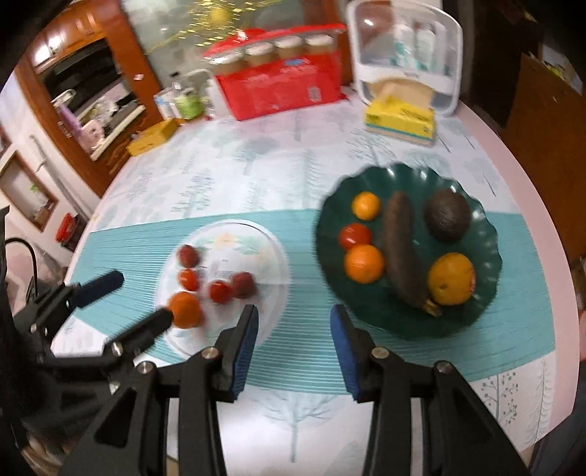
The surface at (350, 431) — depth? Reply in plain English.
The surface at (350, 431) appears at a camera distance of 16.2cm.
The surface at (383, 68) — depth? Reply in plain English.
The surface at (383, 68) appears at a camera distance of 32.5cm.
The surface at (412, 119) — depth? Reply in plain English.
The surface at (412, 119) appears at a camera distance of 30.5cm.
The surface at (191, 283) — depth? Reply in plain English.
The surface at (191, 283) appears at a camera distance of 26.3cm.
